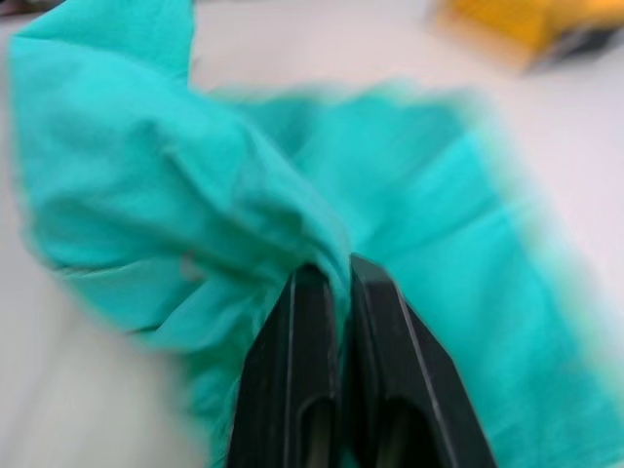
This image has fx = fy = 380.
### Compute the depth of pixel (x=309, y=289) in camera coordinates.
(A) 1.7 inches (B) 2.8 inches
B

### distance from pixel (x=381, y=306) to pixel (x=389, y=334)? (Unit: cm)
0.6 centimeters.

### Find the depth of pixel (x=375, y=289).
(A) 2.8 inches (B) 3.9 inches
A

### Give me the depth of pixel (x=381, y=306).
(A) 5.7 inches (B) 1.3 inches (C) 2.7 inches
C

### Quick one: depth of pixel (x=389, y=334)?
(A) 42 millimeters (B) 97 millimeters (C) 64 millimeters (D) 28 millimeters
C

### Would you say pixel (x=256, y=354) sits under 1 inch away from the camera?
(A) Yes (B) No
B

